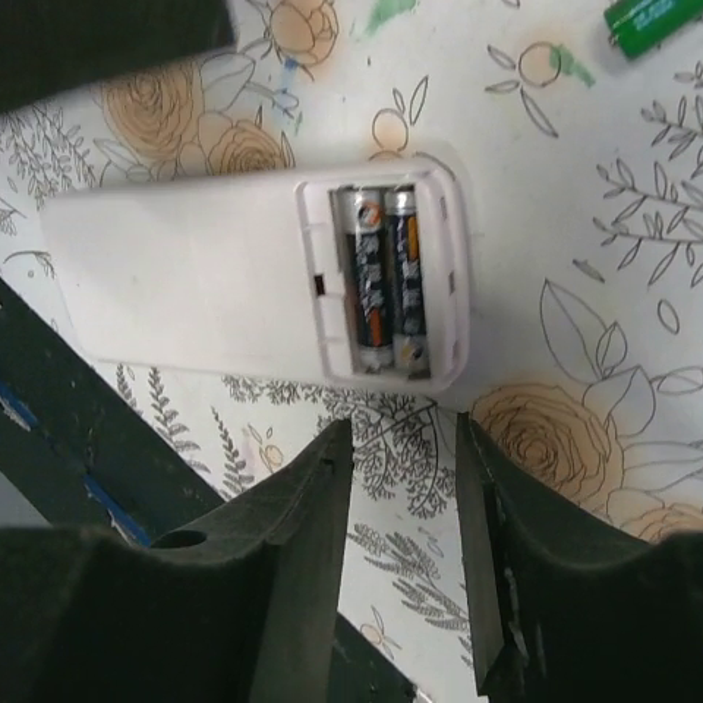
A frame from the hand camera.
From the tips of the fingers, how far forward along the approach axis is the green battery (meters)?
Answer: It's 0.022 meters.
right of the claw: the green battery? (Y/N)
Answer: Y
